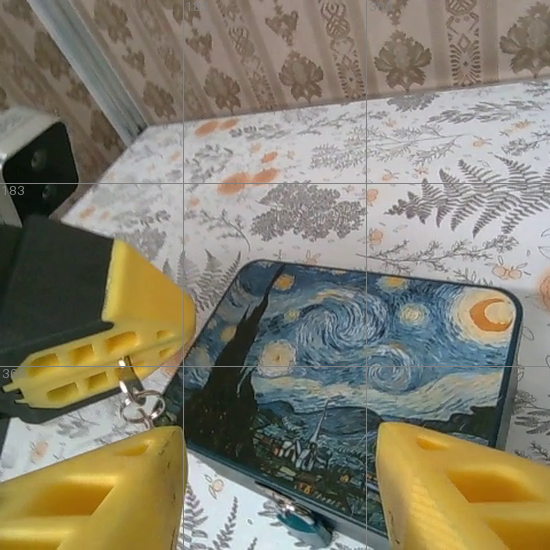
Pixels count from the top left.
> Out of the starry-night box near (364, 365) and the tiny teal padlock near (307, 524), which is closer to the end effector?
The starry-night box is nearer.
